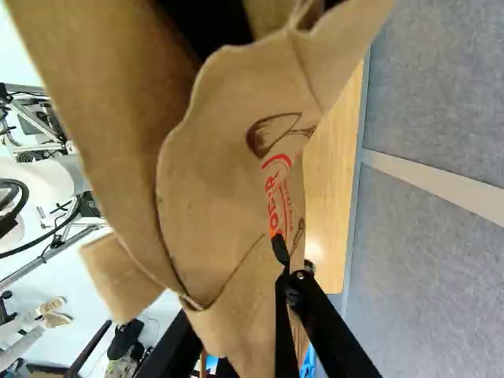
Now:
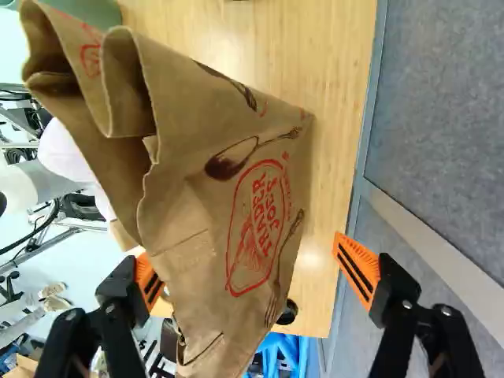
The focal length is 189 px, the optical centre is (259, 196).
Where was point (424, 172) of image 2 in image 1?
[412, 127]
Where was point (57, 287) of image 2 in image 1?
[56, 302]
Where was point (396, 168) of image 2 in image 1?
[390, 131]
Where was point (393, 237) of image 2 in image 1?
[393, 183]
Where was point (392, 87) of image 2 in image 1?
[381, 73]
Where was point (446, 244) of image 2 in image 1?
[432, 170]
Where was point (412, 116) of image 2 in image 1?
[399, 90]
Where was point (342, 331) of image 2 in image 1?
[353, 284]
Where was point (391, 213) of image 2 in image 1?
[390, 166]
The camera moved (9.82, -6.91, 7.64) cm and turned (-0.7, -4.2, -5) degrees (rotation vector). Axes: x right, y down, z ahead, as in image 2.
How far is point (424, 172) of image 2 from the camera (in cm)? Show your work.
In image 1: (412, 127)
Lens distortion: small
Corrected for the turn = (412, 127) rotated by (0.7, 4.2, 5) degrees = (443, 135)
Disparity in y = 135 - 172 = -37 px
Pixels from centre = 135 - 196 = -61 px
Depth = (focal length × move down - pixels from centre × move ahead) / disparity = (189 × (-6.91) - (-61) × 7.64) / (-37) = (-1305.99 - (-466.04)) / (-37) = -839.95 / (-37) = 22.7 cm
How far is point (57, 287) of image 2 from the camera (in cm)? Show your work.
In image 1: (56, 302)
Lens distortion: too large to triangulate
Estimated depth ≈ 170.1 cm
